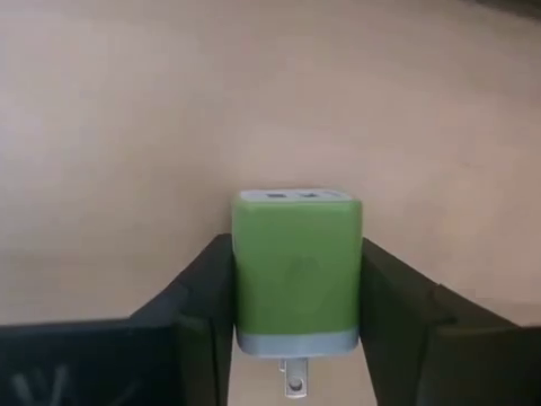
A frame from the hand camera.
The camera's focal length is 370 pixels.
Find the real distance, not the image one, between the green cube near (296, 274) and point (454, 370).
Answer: The distance from the green cube near (296, 274) to point (454, 370) is 4.0 cm.
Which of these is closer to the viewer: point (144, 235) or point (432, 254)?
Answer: Looking at point (144, 235) and point (432, 254), what sits nearer the lens is point (144, 235).
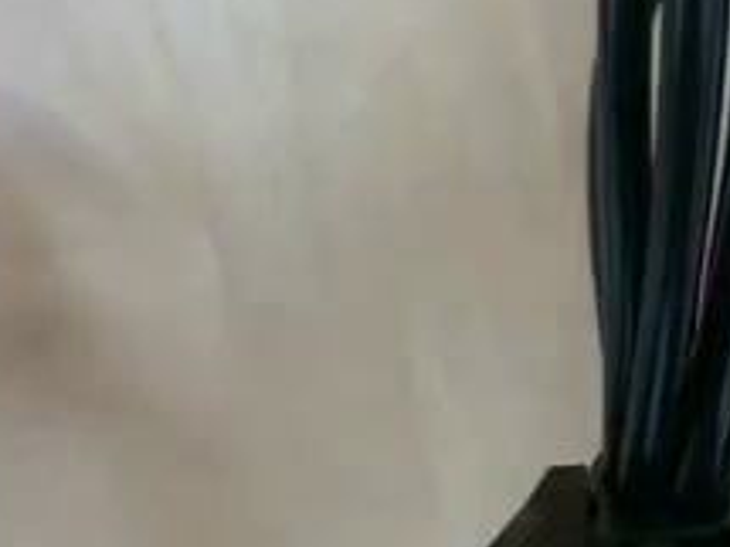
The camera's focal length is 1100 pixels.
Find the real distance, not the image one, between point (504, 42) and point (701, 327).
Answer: The distance from point (504, 42) to point (701, 327) is 5.6 cm.
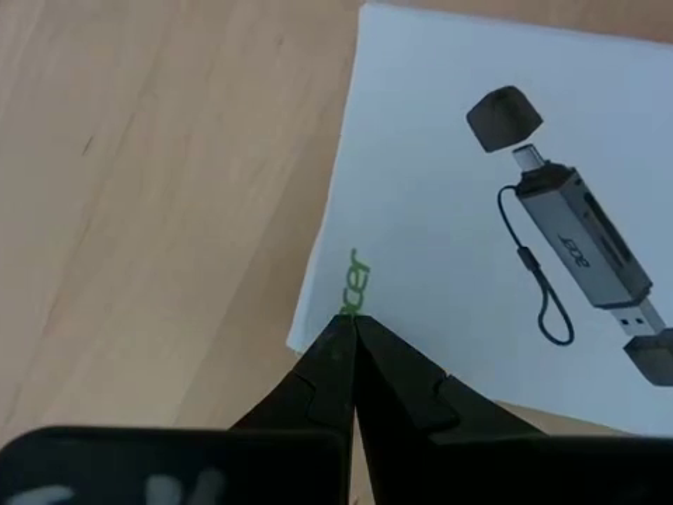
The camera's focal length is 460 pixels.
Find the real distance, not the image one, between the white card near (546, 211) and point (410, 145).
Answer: The distance from the white card near (546, 211) to point (410, 145) is 3.3 cm.
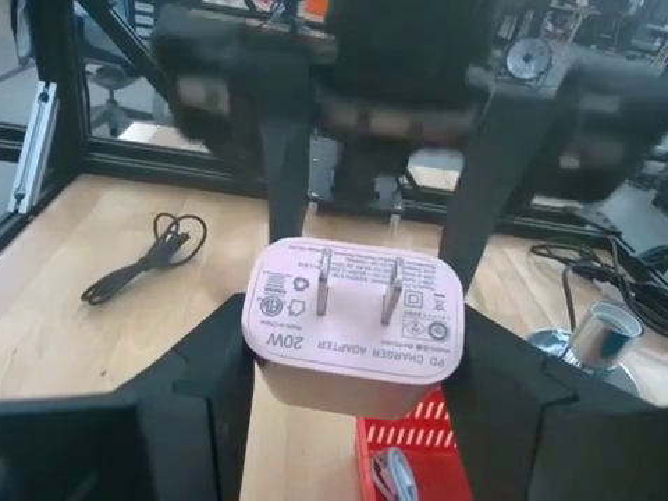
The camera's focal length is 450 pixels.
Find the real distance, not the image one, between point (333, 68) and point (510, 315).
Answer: The distance from point (333, 68) to point (510, 315) is 38.8 cm.
